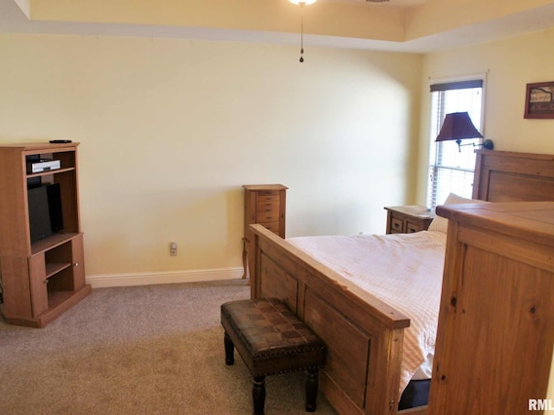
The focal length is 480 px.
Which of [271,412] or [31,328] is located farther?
[31,328]

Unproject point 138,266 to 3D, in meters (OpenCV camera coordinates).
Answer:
(-1.38, 0.59, 4.71)

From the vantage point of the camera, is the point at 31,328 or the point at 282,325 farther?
the point at 31,328

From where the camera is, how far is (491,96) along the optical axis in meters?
4.42

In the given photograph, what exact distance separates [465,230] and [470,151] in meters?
4.04

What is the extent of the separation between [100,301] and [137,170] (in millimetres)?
1265

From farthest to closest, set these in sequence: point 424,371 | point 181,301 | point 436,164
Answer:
point 436,164 → point 181,301 → point 424,371

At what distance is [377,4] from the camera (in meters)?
4.26

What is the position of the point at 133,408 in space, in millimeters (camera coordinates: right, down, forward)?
(-805, 1126, 2646)

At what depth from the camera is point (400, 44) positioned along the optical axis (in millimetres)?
4661

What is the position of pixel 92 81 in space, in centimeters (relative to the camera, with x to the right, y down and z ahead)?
(-171, -117, 436)

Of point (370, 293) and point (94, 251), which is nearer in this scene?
point (370, 293)

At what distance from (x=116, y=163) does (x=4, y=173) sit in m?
1.14

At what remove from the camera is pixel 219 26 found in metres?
4.00

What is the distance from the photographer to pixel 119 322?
149 inches

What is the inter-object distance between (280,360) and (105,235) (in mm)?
2754

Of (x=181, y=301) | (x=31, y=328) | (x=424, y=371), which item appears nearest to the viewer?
(x=424, y=371)

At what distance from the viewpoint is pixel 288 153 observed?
5.01m

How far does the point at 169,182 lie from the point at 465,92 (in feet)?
10.1

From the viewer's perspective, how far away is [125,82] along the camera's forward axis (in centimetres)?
444

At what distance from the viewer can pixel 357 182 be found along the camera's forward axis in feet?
17.4

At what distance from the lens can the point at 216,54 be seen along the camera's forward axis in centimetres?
463

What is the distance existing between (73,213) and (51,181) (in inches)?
14.2
